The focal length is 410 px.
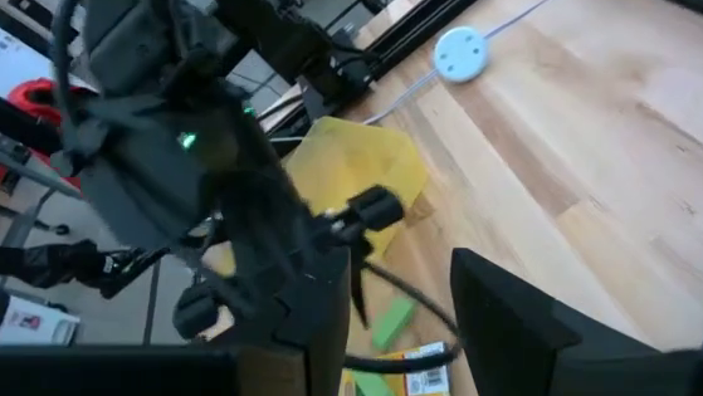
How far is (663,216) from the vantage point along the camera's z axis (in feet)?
1.048

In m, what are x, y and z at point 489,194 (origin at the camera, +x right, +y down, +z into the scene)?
(0.146, -0.004, 0.428)

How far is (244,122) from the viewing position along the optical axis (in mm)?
274

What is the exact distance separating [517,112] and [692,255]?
0.225m

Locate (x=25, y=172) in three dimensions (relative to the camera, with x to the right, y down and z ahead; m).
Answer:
(-2.785, -0.216, 3.530)

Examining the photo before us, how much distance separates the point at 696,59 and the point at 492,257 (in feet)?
0.852

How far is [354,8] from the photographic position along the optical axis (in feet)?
9.033

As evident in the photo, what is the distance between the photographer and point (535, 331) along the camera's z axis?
63 mm

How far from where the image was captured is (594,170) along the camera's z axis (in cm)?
37.2

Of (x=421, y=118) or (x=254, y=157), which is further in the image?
(x=421, y=118)

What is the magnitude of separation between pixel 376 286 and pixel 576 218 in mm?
216

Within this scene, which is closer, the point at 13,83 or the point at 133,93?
the point at 133,93

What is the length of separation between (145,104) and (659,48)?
0.458 metres

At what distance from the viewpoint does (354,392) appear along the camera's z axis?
40.8 cm

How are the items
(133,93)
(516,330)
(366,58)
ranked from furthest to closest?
(366,58)
(133,93)
(516,330)

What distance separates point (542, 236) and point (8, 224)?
4439 mm

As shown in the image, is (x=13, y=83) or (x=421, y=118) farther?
(x=13, y=83)

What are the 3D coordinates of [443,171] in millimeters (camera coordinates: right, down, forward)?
(109, -31, 482)

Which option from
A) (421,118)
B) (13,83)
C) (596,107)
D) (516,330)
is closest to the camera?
(516,330)

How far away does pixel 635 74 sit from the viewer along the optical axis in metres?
0.391

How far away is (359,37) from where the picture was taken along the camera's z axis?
753mm

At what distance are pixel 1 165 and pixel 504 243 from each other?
172.26 inches

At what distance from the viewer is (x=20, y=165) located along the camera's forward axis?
3.505 metres
